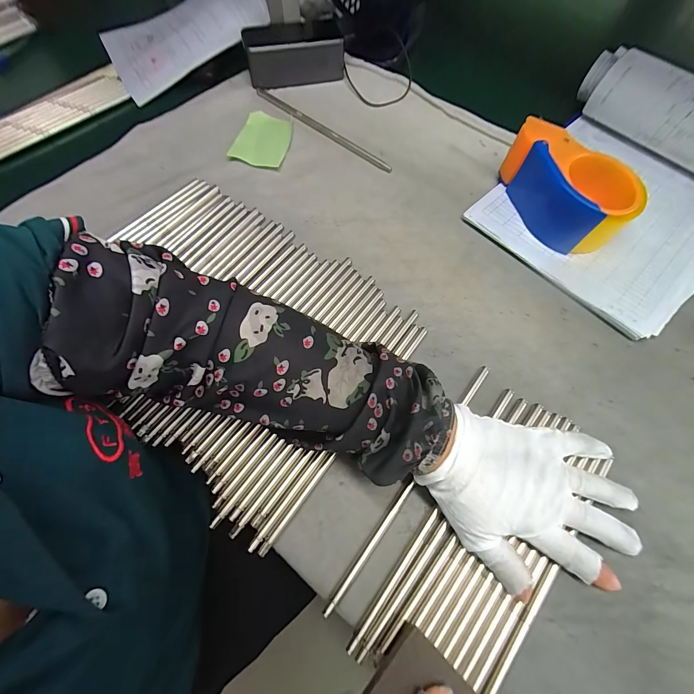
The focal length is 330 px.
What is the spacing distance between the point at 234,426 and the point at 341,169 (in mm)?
320

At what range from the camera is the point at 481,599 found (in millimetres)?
229

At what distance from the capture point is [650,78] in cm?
39.1

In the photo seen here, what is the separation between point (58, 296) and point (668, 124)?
609 mm

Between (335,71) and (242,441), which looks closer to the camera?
(242,441)

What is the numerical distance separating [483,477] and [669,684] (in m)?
0.18

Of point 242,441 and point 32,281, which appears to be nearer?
point 32,281

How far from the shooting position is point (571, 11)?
0.67 meters

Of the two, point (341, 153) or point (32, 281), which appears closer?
point (32, 281)

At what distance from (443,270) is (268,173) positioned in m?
0.24

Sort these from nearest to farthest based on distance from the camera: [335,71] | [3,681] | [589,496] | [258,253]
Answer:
[3,681] < [589,496] < [258,253] < [335,71]

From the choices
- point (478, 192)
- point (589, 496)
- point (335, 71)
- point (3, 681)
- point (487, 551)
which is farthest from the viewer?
point (335, 71)

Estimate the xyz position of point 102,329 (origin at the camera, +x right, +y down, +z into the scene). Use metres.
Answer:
(-0.117, -0.008, 0.159)

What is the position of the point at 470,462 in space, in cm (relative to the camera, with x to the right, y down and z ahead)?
(8.3, 7.8, 22.3)

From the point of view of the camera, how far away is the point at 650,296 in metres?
0.33

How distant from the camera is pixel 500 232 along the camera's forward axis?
36.4 cm

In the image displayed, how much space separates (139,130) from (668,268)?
2.098 feet

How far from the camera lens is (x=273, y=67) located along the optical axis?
439 millimetres

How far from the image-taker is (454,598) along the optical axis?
0.750ft

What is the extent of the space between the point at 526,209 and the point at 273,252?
0.28 m

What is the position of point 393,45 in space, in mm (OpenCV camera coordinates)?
(69, -443, 487)

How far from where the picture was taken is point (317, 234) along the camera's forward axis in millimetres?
361

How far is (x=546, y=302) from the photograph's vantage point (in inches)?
13.21
